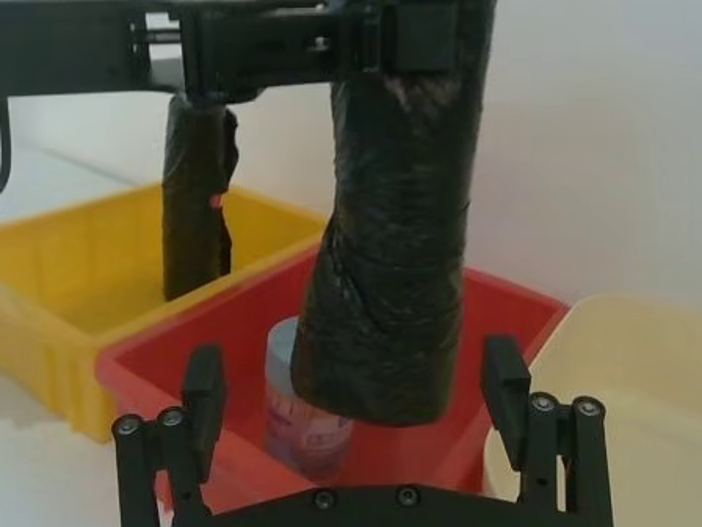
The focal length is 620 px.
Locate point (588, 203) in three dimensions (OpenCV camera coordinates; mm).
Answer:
(177, -46, 462)

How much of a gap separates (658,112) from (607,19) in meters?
0.07

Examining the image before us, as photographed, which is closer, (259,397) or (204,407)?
(204,407)

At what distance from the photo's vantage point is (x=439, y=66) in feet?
0.57

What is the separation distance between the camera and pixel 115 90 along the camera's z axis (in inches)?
6.45

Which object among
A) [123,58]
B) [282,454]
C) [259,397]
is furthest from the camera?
[259,397]

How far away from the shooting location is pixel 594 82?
43.1 centimetres

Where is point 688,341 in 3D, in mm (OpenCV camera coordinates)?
(218, 50, 407)

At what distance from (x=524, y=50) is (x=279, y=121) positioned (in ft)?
0.78

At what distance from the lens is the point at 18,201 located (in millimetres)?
633

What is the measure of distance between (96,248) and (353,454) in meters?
0.27

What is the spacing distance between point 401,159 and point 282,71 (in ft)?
0.17

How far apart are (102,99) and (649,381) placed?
63.0 centimetres

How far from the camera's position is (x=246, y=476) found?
0.25 m

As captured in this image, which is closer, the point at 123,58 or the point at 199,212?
the point at 123,58

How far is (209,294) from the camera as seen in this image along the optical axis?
370 mm

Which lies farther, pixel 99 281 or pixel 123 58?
pixel 99 281

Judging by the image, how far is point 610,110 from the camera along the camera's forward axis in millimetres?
433

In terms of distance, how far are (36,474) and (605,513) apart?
11.66 inches

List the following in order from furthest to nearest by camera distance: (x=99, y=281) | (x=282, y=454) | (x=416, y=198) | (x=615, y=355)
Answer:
(x=99, y=281)
(x=615, y=355)
(x=282, y=454)
(x=416, y=198)

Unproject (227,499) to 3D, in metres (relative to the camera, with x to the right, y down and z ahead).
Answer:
(-0.055, 0.104, 0.277)

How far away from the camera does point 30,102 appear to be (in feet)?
2.55

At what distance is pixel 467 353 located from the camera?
44.8 cm
